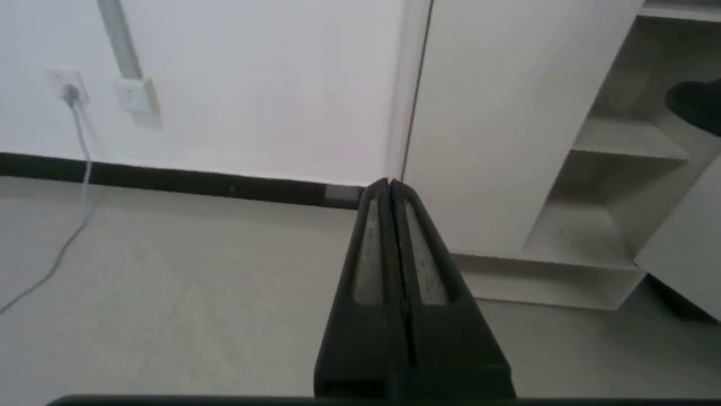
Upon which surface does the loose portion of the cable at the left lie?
On the floor
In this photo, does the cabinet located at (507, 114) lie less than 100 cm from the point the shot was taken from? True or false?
true
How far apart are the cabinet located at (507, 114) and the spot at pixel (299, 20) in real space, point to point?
approx. 48.1 cm
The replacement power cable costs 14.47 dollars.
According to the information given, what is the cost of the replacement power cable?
The replacement power cable costs 14.47 dollars.
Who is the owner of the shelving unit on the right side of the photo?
The photo does not show who owns the shelving unit, so I cannot tell.
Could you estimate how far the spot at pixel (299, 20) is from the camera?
approx. 76.7 cm
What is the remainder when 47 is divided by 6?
Five
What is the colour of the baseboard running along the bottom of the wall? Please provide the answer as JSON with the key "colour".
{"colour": "black"}
